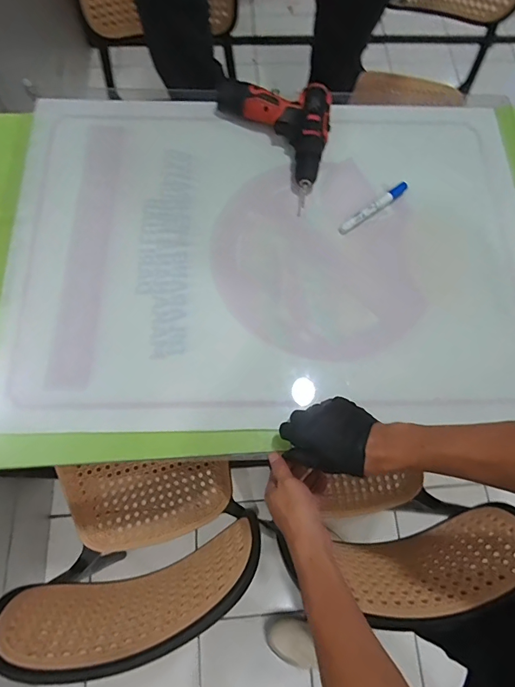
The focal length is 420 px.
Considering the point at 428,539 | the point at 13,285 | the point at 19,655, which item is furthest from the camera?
the point at 428,539

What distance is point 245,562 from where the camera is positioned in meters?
0.55

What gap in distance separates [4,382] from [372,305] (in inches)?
21.50

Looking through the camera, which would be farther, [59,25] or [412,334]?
[59,25]

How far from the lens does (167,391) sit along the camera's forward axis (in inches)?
23.18

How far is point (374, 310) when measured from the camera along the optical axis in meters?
0.64

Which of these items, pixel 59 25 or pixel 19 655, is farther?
pixel 59 25

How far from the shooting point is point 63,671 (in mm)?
484

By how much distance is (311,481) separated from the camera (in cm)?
57.7

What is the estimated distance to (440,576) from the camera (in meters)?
0.58

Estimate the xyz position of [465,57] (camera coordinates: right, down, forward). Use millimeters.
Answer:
(878, -1209, 1754)

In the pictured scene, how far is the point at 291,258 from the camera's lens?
2.181 feet

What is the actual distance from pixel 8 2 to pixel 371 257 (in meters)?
1.61

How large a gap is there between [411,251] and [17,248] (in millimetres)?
618

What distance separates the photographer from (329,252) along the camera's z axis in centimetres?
66.6

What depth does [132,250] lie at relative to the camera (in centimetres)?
65.9

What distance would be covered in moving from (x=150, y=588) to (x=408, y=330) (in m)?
0.55

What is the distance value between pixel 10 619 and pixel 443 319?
2.416ft

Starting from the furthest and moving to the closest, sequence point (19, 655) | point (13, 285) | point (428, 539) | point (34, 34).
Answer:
point (34, 34), point (428, 539), point (13, 285), point (19, 655)

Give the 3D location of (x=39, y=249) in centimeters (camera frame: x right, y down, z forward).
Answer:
(-33.4, -14.4, 63.6)

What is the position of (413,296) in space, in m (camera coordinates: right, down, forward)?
(0.244, -0.073, 0.651)

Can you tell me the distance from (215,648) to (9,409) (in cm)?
96.2

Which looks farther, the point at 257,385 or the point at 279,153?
the point at 279,153
